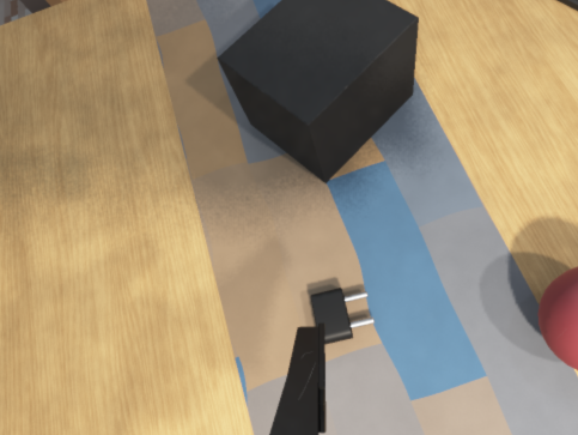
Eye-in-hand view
The distance of the box at pixel [324, 70] from the charger at pixel [336, 314] is about 16.7 cm.
Point [476, 119] is farther from the camera than the box at pixel [324, 70] by 5.3 cm.
The image puts point [561, 136] at a depth of 32.4 cm.
The charger at pixel [336, 314] has a depth from the camera of 29.4 cm.
The image puts point [541, 427] at a depth of 25.3 cm.
Seen from the camera, point [172, 388] lies at a depth of 31.5 cm.
distance from point [541, 427] to point [172, 388] is roughly 25.0 cm
Point [297, 90] is at a depth of 29.1 cm.
